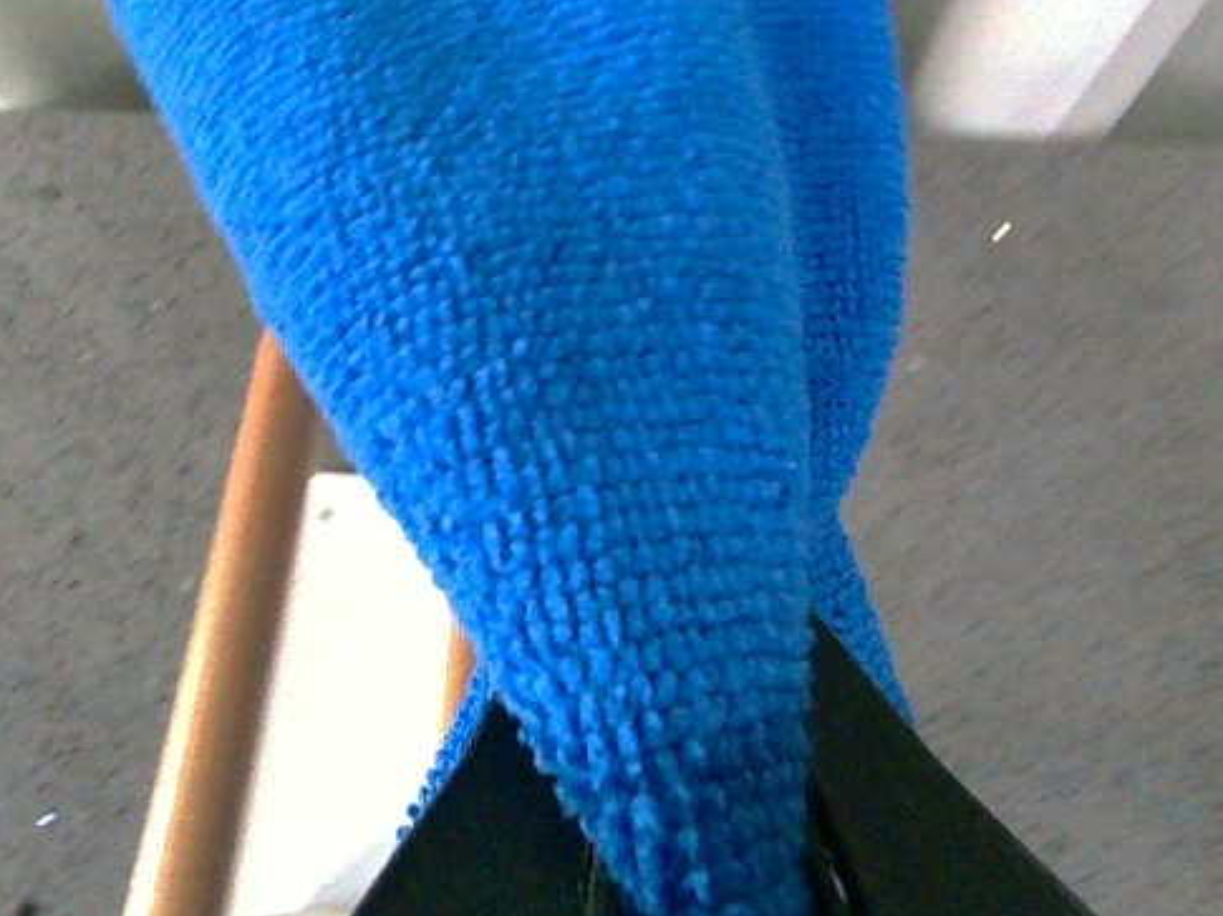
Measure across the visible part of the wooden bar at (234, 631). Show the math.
Physical size ≈ 1.4 cm
Edges: (192, 623), (278, 640)
Size in pixels = √((278 - 192)² + (640 - 623)²) = 88 px
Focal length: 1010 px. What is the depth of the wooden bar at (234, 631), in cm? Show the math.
Depth = focal length × physical size / size in pixels = 1010 × 1.4 / 88 = 16.1 cm
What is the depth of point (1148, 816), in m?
0.275
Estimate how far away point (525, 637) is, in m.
0.063
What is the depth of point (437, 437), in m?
0.067
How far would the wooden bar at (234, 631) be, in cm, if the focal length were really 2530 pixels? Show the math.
Depth = focal length × physical size / size in pixels = 2530 × 1.4 / 88 = 40.2 cm
